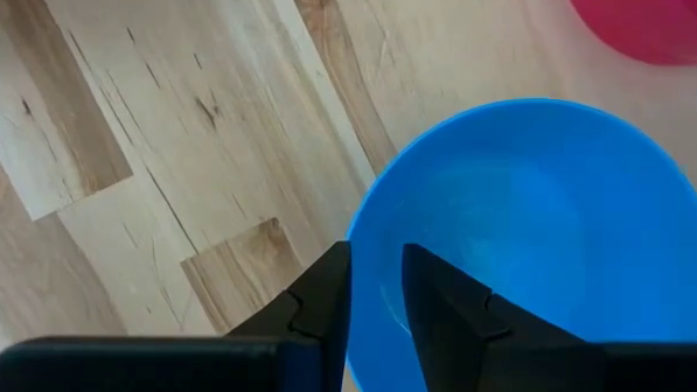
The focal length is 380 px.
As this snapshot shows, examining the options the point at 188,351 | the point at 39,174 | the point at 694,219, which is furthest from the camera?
the point at 39,174

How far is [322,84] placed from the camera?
0.513 feet

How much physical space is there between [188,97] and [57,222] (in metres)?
0.073

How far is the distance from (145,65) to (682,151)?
234 millimetres

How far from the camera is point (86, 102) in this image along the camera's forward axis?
5.87 inches

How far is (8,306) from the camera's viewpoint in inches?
5.84

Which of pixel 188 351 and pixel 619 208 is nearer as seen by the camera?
pixel 188 351

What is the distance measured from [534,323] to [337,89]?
12.0cm

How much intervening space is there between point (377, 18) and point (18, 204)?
164 mm

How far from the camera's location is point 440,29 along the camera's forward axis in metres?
0.160

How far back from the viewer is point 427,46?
0.524 feet

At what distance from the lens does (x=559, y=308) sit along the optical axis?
0.530ft

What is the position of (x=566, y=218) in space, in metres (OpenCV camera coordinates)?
(0.092, 0.010, 0.158)

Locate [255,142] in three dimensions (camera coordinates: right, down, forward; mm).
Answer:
(-38, -22, 155)

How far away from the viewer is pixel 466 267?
0.525 ft

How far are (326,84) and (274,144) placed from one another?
0.106 ft

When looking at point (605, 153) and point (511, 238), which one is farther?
point (511, 238)

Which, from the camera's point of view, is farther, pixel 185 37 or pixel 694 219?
pixel 185 37

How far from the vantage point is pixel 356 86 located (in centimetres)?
15.8

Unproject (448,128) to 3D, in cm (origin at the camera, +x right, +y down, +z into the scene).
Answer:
(3.4, -2.3, 13.0)

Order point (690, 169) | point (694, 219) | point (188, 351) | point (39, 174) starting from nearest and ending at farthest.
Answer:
point (188, 351), point (694, 219), point (39, 174), point (690, 169)

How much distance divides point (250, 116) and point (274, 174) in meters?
0.026

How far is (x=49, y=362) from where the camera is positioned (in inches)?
1.31
